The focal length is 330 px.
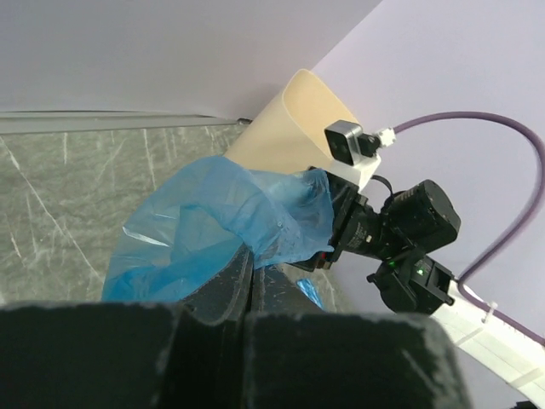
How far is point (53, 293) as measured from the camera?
45.6 cm

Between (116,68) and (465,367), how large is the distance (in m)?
0.935

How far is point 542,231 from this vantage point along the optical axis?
1.973 feet

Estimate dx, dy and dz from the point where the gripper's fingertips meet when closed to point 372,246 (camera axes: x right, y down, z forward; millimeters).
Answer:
(123, 29, 237)

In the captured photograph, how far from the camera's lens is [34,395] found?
0.095ft

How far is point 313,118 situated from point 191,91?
10.71 inches

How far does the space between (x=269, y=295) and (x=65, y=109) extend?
65.2 centimetres

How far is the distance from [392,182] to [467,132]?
0.180m

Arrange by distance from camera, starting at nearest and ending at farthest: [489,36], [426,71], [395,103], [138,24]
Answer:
[138,24] → [489,36] → [426,71] → [395,103]

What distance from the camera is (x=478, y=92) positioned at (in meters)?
0.617

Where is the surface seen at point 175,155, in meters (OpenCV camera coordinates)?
(-0.202, -0.108, 0.703)

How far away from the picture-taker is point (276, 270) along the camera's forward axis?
0.343 ft

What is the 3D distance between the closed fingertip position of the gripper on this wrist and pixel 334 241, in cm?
21.5

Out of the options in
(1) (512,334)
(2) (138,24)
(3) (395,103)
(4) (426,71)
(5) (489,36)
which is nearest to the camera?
(1) (512,334)

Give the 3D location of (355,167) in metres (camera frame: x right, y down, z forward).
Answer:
(0.093, -0.043, 0.370)

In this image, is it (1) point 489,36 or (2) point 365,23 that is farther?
(2) point 365,23

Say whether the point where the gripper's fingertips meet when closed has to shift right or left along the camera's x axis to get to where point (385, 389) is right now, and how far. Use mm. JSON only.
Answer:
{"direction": "right", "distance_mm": 16}

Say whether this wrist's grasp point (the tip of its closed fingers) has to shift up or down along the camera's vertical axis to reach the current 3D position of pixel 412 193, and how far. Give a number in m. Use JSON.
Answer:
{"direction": "up", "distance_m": 0.032}

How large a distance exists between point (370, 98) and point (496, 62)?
0.237 m

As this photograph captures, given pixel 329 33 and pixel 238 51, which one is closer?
pixel 238 51

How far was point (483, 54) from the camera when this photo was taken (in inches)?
23.60

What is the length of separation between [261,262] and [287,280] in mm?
17

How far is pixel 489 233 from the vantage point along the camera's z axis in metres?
0.656

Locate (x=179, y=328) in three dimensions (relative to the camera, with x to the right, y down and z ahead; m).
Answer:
(-0.010, 0.014, 0.037)

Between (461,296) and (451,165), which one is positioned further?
(451,165)

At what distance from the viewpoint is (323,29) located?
27.46 inches

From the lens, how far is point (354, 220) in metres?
0.354
